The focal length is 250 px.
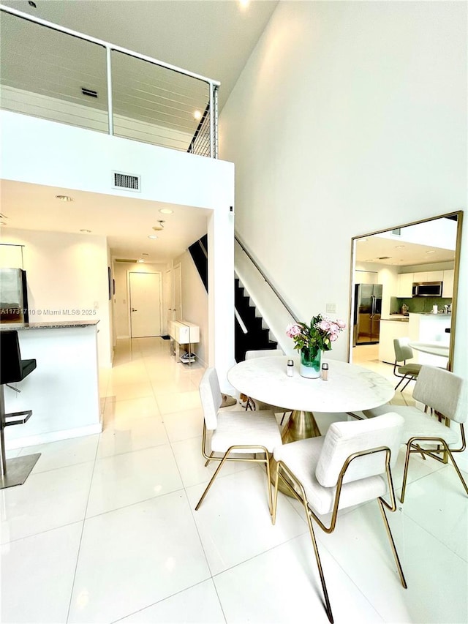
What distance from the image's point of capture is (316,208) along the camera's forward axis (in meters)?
3.25

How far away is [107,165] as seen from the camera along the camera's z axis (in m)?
2.61

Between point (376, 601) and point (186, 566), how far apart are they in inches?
35.4

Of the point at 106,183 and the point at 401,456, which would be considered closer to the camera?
the point at 401,456

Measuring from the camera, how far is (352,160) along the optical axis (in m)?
2.77

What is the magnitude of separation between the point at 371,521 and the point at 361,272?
7.17ft

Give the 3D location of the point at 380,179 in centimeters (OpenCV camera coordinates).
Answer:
(145, -131, 250)

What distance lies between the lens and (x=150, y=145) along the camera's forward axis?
275 centimetres

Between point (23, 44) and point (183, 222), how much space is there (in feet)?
12.7

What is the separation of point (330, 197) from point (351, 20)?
1760mm

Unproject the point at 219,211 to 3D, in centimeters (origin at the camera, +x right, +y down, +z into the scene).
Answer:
(-18, -126, 318)

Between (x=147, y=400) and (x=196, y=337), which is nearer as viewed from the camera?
(x=147, y=400)

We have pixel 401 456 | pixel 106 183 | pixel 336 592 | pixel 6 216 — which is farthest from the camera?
pixel 6 216

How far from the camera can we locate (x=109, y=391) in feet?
11.8

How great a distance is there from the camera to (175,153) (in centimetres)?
290

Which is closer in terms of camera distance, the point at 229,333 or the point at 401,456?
the point at 401,456

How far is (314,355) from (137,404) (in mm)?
2378

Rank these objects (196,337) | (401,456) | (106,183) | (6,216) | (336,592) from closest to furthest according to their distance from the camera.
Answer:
(336,592)
(401,456)
(106,183)
(6,216)
(196,337)

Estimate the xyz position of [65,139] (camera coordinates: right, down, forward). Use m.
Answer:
(-1.63, -1.67, 2.45)

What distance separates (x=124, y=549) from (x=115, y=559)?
0.06 metres

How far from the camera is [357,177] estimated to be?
273cm

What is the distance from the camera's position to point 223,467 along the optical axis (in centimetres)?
201

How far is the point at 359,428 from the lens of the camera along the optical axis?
3.47 ft
